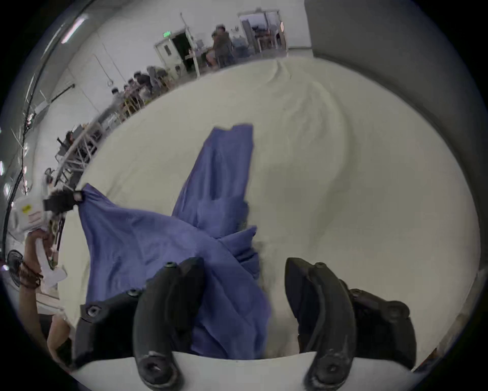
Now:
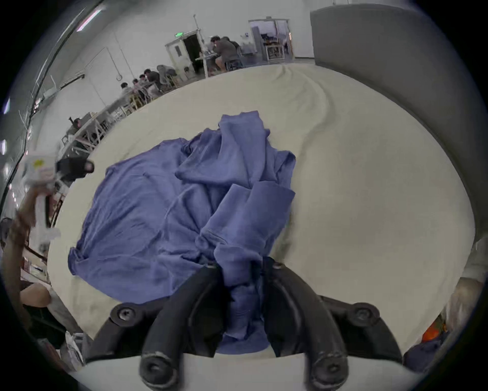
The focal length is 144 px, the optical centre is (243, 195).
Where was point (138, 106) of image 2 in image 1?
[131, 111]
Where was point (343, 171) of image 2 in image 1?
[361, 272]
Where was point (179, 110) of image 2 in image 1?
[156, 134]
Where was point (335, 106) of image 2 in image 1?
[355, 128]
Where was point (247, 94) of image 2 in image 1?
[235, 108]
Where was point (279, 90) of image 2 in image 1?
[276, 100]
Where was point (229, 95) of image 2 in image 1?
[213, 110]
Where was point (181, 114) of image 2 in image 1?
[157, 141]
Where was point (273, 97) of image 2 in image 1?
[269, 114]
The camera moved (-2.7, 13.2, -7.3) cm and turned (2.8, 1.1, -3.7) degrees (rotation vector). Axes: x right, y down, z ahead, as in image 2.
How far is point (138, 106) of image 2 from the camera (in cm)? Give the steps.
Same point in image 1: (131, 111)
Lens distortion: too large to triangulate
Depth ≈ 321.1 cm
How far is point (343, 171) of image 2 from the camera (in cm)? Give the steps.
Same point in image 1: (361, 272)
Lens distortion: too large to triangulate
Depth ≈ 17.9 cm
